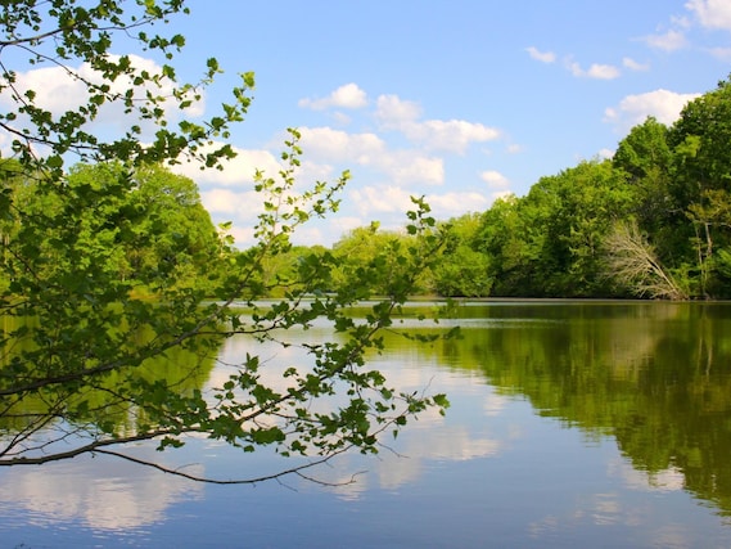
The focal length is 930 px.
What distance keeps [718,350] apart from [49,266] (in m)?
20.3

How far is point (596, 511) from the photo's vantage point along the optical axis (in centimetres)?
755

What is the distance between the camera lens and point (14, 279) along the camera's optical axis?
4150 millimetres

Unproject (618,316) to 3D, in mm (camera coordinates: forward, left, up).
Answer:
(41133, -11202, -1877)

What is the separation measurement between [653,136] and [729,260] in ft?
73.5

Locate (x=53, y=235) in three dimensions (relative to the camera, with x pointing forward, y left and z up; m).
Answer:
(4.26, 1.44, 0.18)

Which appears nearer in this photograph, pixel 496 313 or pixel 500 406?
pixel 500 406

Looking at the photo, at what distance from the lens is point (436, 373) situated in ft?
60.1

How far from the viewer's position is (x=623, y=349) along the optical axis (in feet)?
76.5

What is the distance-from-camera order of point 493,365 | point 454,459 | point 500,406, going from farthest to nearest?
point 493,365 → point 500,406 → point 454,459

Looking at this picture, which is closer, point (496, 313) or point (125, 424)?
point (125, 424)

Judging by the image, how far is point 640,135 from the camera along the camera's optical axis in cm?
7746

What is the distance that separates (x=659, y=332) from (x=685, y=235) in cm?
3694

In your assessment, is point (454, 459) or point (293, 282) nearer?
point (293, 282)

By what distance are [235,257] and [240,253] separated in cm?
4

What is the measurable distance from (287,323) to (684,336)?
2524cm

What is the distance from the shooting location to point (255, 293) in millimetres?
4637

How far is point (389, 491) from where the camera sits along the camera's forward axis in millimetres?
8189

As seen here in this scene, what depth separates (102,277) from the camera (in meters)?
3.95

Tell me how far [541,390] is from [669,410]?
9.67ft

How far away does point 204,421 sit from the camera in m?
3.78

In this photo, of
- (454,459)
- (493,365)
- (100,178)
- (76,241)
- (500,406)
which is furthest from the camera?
(493,365)

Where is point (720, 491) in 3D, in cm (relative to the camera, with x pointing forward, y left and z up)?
(812, -310, -190)
